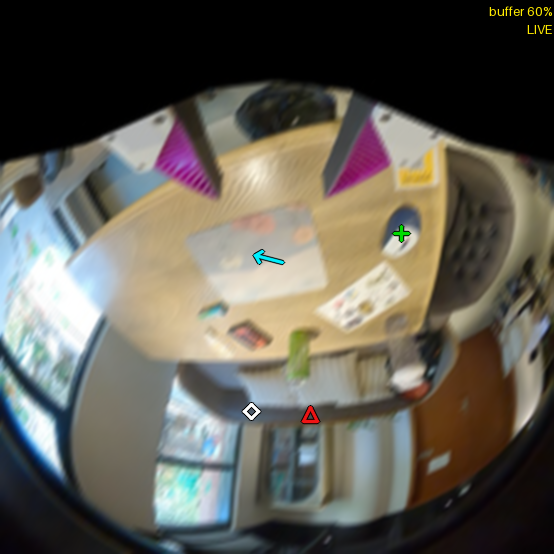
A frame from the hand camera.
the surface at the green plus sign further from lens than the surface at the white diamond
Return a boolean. False
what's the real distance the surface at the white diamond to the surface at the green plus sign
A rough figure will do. Around 165 cm
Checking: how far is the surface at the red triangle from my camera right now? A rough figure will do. Around 136 cm
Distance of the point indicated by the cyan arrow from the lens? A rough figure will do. Around 44 cm
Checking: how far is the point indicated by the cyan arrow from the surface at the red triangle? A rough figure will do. Around 144 cm
